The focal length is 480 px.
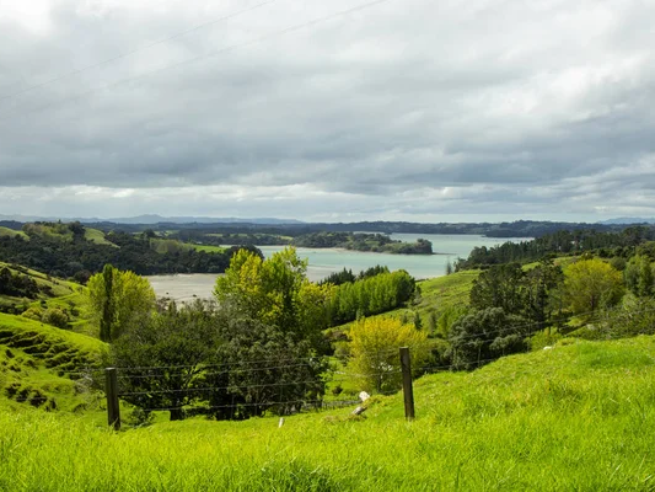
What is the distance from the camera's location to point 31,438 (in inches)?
202

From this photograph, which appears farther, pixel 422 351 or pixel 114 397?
pixel 422 351

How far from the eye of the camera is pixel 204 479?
3.82 m

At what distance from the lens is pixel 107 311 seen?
64.4 meters

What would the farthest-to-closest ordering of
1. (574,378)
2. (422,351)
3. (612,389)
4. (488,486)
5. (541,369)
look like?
(422,351) → (541,369) → (574,378) → (612,389) → (488,486)

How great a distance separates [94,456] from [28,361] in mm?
58778

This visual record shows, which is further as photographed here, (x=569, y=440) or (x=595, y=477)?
(x=569, y=440)

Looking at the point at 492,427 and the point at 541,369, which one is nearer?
the point at 492,427

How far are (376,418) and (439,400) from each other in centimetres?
206

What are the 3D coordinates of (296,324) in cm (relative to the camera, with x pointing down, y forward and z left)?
(743, 4561, 293)

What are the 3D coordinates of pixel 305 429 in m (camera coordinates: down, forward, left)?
(2.84, 7.43, 0.34)

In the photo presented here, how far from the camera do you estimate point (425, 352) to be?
61.0 metres

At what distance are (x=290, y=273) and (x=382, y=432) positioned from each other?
135ft

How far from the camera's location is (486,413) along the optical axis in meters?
6.62

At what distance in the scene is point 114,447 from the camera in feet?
16.0

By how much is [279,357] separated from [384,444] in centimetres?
2856

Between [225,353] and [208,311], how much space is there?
1084 cm

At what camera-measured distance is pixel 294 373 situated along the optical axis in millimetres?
32683

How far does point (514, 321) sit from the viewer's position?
57284 mm

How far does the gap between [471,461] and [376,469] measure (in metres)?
0.97

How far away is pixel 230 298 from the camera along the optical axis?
156 ft

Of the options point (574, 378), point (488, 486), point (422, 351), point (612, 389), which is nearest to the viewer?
point (488, 486)

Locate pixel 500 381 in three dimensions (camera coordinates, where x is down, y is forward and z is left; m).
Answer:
(3.44, 12.23, -4.37)
